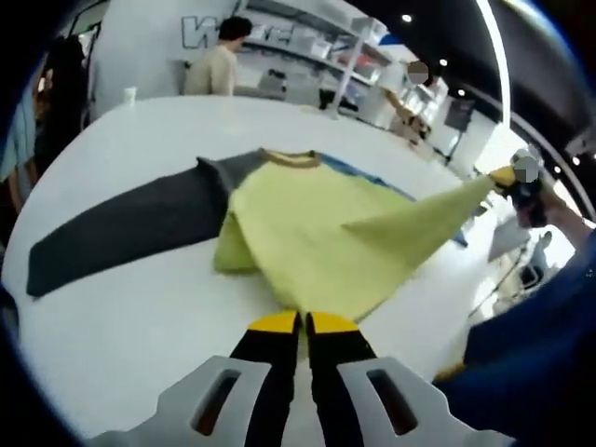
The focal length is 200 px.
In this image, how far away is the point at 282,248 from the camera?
0.193m

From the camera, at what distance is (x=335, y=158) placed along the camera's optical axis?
43.8cm

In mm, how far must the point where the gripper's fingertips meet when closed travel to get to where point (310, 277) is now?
50

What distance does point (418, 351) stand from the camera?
157 mm

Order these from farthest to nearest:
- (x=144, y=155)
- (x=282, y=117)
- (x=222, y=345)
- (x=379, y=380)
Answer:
(x=282, y=117) → (x=144, y=155) → (x=222, y=345) → (x=379, y=380)

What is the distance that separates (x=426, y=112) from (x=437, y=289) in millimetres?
4816

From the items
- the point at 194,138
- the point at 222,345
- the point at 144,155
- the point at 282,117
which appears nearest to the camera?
the point at 222,345

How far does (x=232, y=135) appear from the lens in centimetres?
40.8

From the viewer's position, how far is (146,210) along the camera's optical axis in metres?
0.183

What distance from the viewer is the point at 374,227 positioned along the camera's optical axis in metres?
0.227

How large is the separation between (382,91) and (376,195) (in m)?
1.472

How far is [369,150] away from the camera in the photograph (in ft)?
2.218

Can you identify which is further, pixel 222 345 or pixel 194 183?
pixel 194 183

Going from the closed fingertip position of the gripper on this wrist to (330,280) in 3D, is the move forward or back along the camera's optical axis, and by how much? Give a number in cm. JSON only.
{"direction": "forward", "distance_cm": 5.4}

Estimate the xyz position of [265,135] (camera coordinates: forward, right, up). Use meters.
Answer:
(0.463, -0.094, 0.225)

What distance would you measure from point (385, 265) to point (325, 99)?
106.56 inches

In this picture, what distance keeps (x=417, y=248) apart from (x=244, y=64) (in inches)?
108.89

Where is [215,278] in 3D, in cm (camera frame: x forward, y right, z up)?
(16.3, -7.9, -5.0)

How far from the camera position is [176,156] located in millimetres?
282

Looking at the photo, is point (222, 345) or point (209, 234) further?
point (209, 234)

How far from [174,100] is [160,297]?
2.928 ft

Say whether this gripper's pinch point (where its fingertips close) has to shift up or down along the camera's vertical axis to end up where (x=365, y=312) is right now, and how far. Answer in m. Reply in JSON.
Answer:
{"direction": "down", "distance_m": 0.035}

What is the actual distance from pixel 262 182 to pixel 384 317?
243 mm

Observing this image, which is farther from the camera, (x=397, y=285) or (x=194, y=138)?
(x=194, y=138)

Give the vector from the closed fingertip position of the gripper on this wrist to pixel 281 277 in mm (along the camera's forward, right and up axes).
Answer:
(39, -15, 5)

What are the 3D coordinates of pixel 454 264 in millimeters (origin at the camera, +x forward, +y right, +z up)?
(302, 302, -81)

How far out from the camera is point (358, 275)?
0.193m
